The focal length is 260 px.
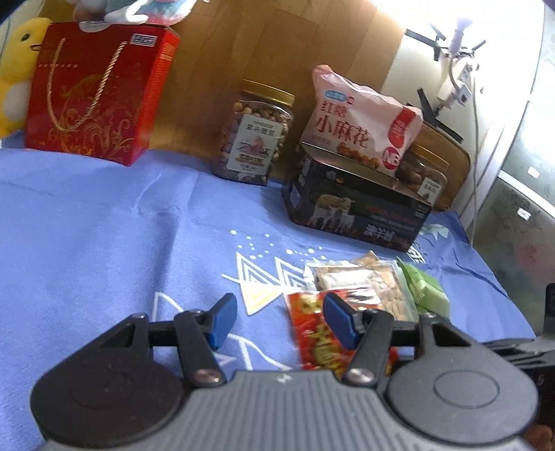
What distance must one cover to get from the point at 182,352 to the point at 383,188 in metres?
0.302

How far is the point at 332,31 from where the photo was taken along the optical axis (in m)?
0.343

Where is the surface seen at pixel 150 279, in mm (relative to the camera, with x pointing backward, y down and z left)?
(-153, 27, 88)

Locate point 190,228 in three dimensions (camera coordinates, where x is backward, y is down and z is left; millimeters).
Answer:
(-214, -8, 81)

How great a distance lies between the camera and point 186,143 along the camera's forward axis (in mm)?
413

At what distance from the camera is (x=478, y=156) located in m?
0.565

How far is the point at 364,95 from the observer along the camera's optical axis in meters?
0.379

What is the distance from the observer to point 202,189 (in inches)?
11.58

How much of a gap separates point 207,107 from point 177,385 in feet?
1.435

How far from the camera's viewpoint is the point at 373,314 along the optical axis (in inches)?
3.88

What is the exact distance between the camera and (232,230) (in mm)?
239

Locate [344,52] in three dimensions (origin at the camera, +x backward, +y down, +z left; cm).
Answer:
(-37.2, -33.8, -11.1)

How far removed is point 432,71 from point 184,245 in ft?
1.973

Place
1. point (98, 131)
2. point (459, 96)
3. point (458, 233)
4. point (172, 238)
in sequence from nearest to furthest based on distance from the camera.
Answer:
point (172, 238), point (98, 131), point (459, 96), point (458, 233)

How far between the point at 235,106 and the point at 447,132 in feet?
1.698

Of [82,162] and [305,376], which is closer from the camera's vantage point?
[305,376]

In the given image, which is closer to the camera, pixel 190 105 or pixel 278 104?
pixel 278 104

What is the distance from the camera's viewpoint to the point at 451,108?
18.69 inches

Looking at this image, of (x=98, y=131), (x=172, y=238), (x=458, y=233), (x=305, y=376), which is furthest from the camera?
(x=458, y=233)

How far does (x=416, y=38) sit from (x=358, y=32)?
151mm

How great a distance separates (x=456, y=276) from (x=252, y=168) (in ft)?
1.227

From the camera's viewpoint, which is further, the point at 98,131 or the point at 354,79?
the point at 354,79

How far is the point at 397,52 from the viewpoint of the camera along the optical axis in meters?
0.388
